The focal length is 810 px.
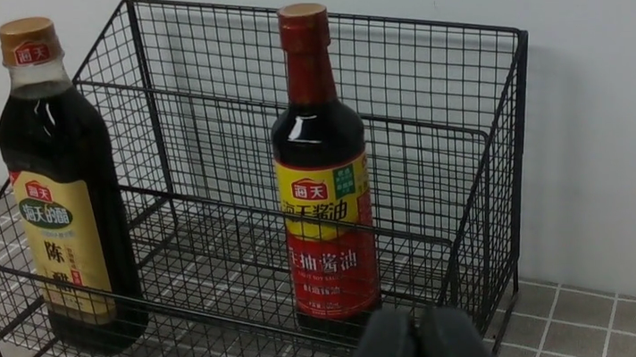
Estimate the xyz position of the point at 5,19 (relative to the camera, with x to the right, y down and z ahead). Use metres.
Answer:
(-0.311, -0.160, 0.844)

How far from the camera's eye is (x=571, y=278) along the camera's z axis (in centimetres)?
70.2

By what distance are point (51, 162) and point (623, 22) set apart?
16.19 inches

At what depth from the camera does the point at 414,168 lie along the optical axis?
2.360 feet

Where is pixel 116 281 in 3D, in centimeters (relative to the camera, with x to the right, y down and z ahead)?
(-14.7, 7.6, 61.4)

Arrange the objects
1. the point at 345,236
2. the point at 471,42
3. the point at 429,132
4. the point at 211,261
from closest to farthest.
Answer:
the point at 345,236, the point at 471,42, the point at 429,132, the point at 211,261

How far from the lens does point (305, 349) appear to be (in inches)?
26.53

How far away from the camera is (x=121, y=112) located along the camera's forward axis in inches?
31.44

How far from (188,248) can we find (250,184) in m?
0.088

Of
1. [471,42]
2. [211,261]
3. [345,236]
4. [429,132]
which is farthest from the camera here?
[211,261]

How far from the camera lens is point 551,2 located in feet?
1.935

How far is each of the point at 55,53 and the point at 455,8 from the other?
29.4cm

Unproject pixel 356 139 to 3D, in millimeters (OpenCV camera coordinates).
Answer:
(26, -26, 544)

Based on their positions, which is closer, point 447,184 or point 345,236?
point 345,236

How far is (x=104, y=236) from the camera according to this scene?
1.949 feet

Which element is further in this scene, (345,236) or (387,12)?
(387,12)

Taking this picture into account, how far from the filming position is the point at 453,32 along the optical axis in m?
0.637

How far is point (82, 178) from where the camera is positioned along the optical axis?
1.851 feet

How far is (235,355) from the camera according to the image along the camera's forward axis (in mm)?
673

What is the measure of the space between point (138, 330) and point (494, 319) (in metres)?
0.288

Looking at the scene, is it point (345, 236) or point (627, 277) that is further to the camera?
point (627, 277)

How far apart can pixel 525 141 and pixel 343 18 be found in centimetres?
18.3

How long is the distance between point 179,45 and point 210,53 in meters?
0.032
